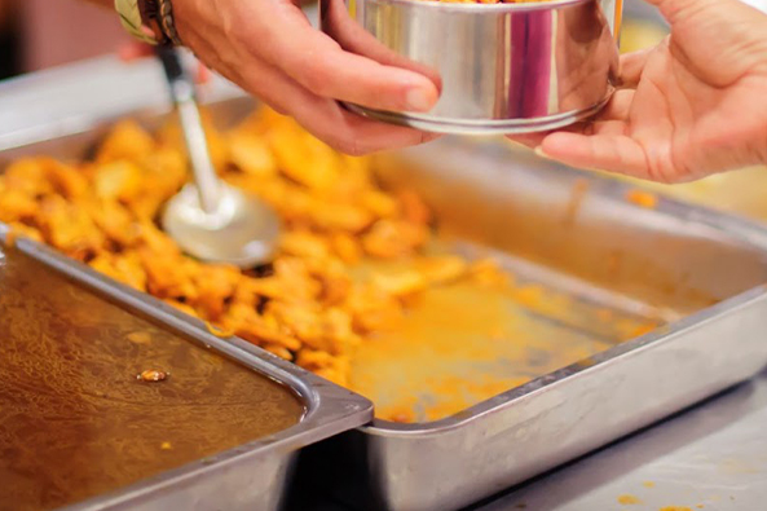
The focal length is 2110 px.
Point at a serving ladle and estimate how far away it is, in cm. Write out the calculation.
Location: (208, 194)
Endpoints: (157, 47), (241, 268)
Size in the image = √((241 - 157)² + (268 - 47)²) = 236 px
Real size ≈ 13.2 cm
Depth = focal length · real size / size in the image = 2110 · 13.2 / 236 = 118.0 cm
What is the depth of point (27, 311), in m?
1.018
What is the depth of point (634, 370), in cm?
99.3
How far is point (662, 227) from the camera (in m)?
1.167
